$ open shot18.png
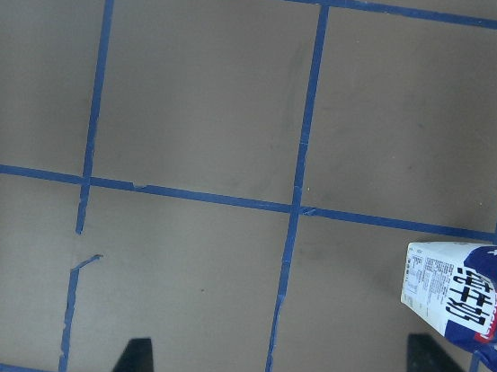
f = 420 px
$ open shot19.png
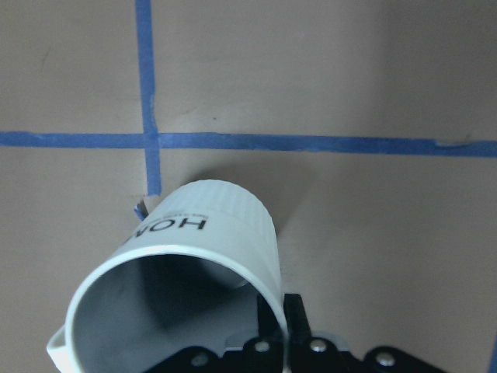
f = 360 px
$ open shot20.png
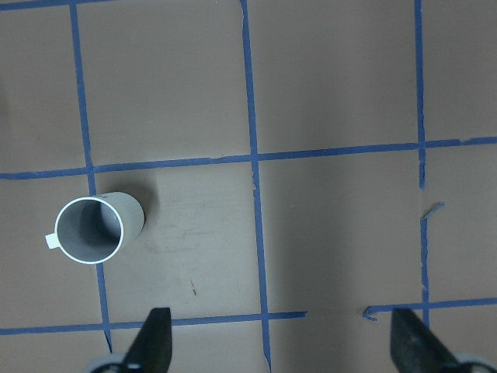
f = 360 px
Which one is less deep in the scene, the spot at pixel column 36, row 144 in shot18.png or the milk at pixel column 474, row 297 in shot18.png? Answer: the milk at pixel column 474, row 297 in shot18.png
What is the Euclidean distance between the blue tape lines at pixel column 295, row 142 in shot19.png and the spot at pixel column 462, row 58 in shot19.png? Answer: around 10.5 cm
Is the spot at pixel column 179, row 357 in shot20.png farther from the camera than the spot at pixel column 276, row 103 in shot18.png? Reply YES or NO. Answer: YES
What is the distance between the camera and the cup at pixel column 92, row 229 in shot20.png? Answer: around 51.3 cm
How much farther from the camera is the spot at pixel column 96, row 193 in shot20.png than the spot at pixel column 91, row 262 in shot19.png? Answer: 26.0 cm
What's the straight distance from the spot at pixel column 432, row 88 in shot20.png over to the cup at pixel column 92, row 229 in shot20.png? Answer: around 52.3 cm
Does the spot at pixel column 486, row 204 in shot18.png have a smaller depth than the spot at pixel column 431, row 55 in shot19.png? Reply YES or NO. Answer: NO
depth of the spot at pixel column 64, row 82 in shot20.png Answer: around 51.3 cm
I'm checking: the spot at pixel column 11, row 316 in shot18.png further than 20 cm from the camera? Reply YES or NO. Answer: YES
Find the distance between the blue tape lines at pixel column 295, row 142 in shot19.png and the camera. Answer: around 22.7 cm
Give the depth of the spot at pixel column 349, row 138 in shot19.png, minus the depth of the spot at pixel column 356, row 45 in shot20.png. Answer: -28.0 cm
